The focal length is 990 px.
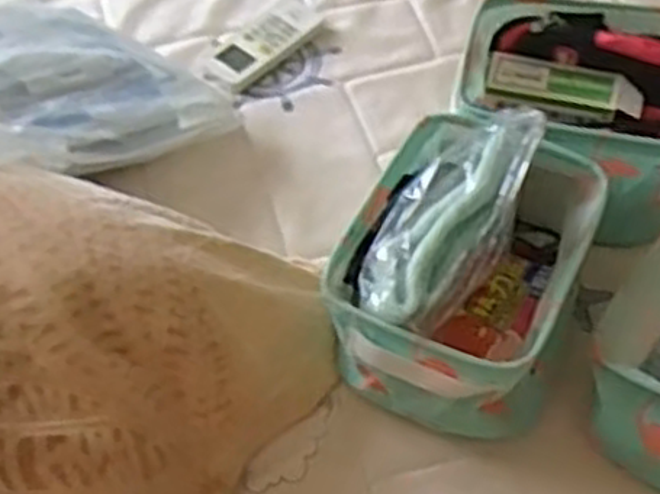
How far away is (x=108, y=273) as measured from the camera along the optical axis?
2.280 feet

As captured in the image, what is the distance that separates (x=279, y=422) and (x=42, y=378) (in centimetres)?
18.1

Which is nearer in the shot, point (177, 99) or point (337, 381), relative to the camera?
point (337, 381)

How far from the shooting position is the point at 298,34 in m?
1.016

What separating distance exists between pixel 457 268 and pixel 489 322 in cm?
11.5

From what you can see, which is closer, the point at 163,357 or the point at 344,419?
the point at 163,357

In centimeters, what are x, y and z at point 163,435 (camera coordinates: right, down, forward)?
(-11.2, 12.7, 67.8)

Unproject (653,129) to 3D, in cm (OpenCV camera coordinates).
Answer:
(28.6, -10.4, 85.8)

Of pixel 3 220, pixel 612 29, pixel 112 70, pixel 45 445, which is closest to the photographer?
pixel 45 445

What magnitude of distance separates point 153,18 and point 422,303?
54.8 cm

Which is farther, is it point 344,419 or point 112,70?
point 112,70

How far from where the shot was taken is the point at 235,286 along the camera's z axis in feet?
2.403

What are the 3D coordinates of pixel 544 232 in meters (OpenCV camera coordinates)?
(0.178, -0.012, 0.808)

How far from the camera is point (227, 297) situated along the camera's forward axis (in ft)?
2.376

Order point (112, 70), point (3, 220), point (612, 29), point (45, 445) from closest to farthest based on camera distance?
point (45, 445), point (3, 220), point (612, 29), point (112, 70)

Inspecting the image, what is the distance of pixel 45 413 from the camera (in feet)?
2.084

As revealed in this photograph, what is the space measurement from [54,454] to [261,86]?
470 mm

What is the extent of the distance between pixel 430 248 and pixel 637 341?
17.2 centimetres

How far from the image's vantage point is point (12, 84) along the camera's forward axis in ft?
2.875

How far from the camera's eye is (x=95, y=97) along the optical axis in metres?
0.900

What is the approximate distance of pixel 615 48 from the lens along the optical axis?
0.826 meters

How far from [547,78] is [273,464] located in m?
0.406

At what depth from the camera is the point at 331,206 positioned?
0.894 metres
